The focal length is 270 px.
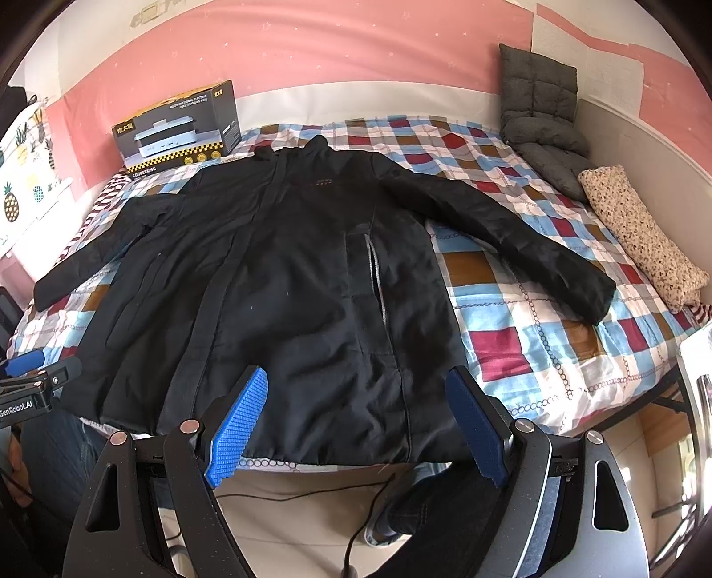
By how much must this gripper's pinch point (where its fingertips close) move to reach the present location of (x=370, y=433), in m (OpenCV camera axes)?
(0.012, 0.075, 0.075)

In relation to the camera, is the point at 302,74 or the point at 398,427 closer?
the point at 398,427

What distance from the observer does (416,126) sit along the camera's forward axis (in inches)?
31.58

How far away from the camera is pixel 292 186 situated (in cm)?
50.4

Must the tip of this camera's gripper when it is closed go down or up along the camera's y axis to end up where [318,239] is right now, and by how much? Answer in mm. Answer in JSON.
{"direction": "up", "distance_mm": 113}

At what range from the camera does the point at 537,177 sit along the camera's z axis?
2.089 feet

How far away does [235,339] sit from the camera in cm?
24.9

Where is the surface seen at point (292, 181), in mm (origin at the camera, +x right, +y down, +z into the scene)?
(-125, -240, 519)

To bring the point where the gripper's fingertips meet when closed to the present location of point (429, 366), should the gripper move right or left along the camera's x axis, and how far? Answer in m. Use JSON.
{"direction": "right", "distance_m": 0.070}

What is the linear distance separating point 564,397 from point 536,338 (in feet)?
0.284

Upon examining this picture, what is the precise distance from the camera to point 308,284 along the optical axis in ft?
0.982

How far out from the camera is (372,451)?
19.6 cm

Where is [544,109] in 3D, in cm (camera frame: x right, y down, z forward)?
(73.4, -72.5, 66.1)

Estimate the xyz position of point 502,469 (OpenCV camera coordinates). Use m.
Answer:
(0.042, 0.048, 0.057)

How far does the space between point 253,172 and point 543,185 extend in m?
0.784

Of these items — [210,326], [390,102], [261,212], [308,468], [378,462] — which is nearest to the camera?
[378,462]

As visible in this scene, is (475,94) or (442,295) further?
(475,94)

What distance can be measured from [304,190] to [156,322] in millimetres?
352

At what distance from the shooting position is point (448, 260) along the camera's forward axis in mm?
386

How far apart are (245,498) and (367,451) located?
1.717 ft

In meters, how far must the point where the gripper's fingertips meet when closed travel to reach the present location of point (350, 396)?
0.101

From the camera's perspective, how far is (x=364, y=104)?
796 mm

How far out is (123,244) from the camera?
14.81 inches

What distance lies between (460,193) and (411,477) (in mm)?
570

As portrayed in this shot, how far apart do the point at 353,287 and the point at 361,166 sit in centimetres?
33.0

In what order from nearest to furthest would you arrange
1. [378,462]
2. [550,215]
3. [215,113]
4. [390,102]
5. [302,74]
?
[378,462]
[550,215]
[215,113]
[302,74]
[390,102]

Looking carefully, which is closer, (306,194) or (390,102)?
(306,194)
